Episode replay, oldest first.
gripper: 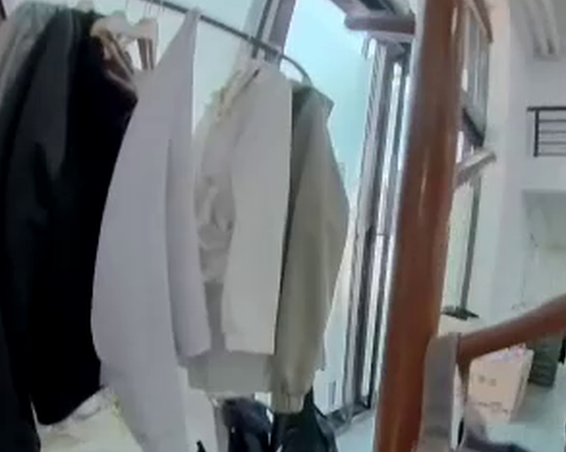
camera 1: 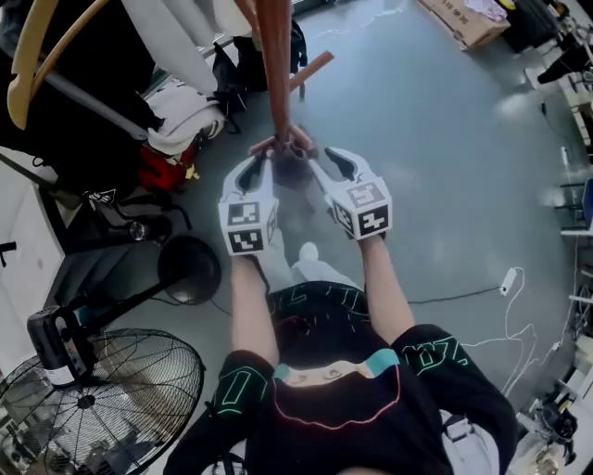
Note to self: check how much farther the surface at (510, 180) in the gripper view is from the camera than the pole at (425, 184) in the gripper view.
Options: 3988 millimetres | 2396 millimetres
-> 2396 millimetres
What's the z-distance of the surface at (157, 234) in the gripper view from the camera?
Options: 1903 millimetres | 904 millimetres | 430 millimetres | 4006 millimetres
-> 430 millimetres
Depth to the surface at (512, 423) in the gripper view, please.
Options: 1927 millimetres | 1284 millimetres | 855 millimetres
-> 1284 millimetres
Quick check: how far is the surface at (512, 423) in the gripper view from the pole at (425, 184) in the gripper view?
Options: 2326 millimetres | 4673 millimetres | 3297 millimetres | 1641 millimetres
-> 2326 millimetres
